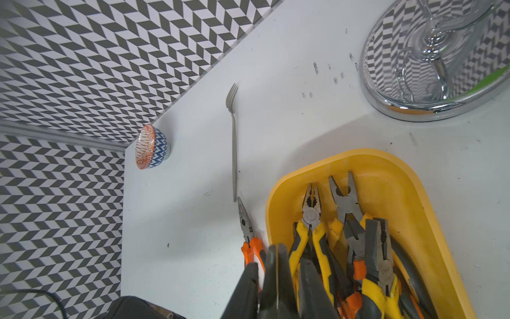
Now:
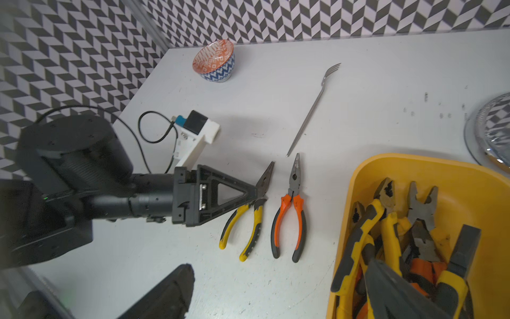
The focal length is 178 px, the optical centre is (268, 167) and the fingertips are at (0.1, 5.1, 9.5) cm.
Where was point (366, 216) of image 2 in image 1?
[291, 248]
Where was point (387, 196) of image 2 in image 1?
[311, 208]
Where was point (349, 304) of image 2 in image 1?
out of view
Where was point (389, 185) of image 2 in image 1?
[310, 194]
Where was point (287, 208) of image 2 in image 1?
[250, 255]
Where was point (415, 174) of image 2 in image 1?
[329, 168]
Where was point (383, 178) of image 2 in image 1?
[305, 186]
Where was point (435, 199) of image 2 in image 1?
[354, 185]
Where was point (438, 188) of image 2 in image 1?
[353, 172]
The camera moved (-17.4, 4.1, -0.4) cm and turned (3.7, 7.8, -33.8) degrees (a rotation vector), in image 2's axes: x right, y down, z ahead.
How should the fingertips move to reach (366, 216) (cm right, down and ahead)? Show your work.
Match in image 1: (291, 248)
Lens distortion: small
Without the rotation = (291, 248) rotated by (-3.7, -7.8, 33.8) degrees = (214, 255)
Shift in x = 214 − 366 = -152 px
Pixels from centre = 214 − 268 = -54 px
Depth = (focal length × move right − pixels from centre × move ahead) / shift = (178 × (-17.4) − (-54) × (-0.4)) / (-152) = (-3097.2 − 21.6) / (-152) = -3118.8 / (-152) = 20.5 cm
Right of the camera ≈ 11.1 cm
Down from the camera ≈ 5.3 cm
From the fingertips = (right, down, depth) − fingertips = (11.1, 5.3, 20.5) − (0.1, 5.1, 9.5) = (11.0, 0.2, 11.0) cm
Between the fingers? no
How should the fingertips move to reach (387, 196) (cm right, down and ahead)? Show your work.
Match in image 1: (311, 208)
Lens distortion: small
Without the rotation = (311, 208) rotated by (-3.7, -7.8, 33.8) degrees = (255, 229)
Shift in x = 255 − 387 = -132 px
Pixels from centre = 255 − 268 = -13 px
Depth = (focal length × move right − pixels from centre × move ahead) / shift = (178 × (-17.4) − (-13) × (-0.4)) / (-132) = (-3097.2 − 5.2) / (-132) = -3102.4 / (-132) = 23.5 cm
Right of the camera ≈ 15.6 cm
Down from the camera ≈ 3.6 cm
From the fingertips = (right, down, depth) − fingertips = (15.6, 3.6, 23.5) − (0.1, 5.1, 9.5) = (15.5, -1.5, 14.0) cm
Between the fingers? no
